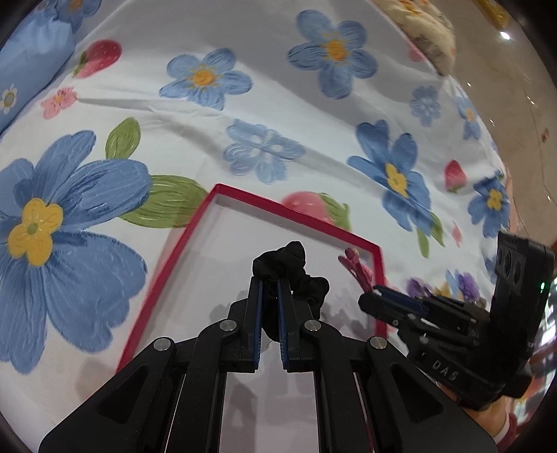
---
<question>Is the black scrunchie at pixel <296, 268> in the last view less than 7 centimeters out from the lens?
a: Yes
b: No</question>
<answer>b</answer>
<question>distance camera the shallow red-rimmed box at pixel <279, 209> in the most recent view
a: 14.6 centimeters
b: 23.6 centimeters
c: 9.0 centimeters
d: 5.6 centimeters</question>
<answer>b</answer>
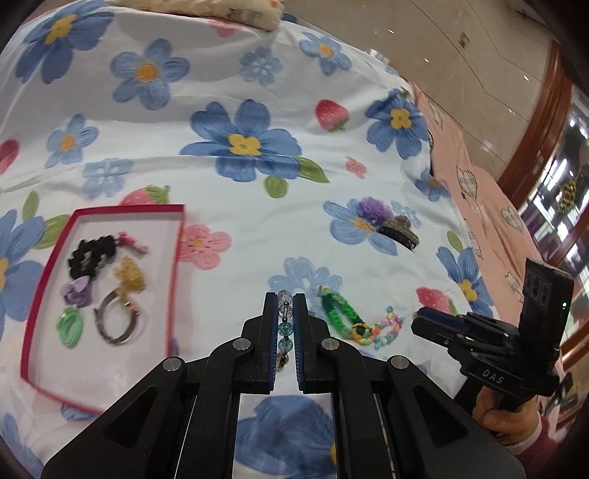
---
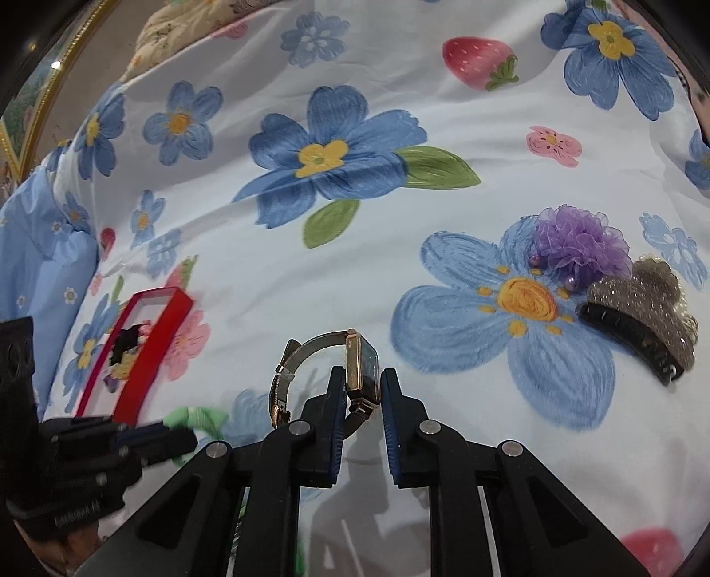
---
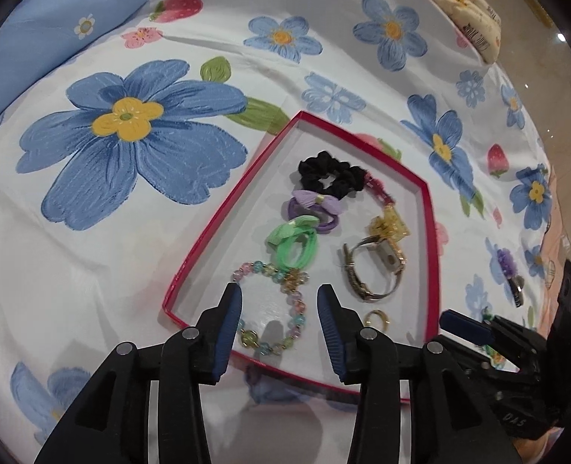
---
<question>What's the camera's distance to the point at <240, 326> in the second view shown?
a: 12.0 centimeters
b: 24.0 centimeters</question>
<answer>b</answer>
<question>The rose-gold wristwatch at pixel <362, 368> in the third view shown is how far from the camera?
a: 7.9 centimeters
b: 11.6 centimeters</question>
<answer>b</answer>
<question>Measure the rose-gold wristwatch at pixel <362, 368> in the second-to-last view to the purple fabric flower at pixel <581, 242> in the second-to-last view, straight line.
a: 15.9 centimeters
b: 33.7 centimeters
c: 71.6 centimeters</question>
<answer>a</answer>
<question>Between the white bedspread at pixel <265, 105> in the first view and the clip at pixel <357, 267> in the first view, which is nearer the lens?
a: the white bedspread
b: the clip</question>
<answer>b</answer>
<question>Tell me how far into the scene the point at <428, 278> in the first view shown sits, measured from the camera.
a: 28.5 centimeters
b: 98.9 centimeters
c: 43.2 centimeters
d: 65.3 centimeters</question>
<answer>a</answer>
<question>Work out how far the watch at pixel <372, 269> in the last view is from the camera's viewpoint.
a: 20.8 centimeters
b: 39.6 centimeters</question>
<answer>a</answer>
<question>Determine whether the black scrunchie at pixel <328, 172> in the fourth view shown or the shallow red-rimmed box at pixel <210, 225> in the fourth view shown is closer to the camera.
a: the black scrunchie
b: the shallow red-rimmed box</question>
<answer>b</answer>
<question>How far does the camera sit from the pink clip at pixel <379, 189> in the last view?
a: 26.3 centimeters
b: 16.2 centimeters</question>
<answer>a</answer>
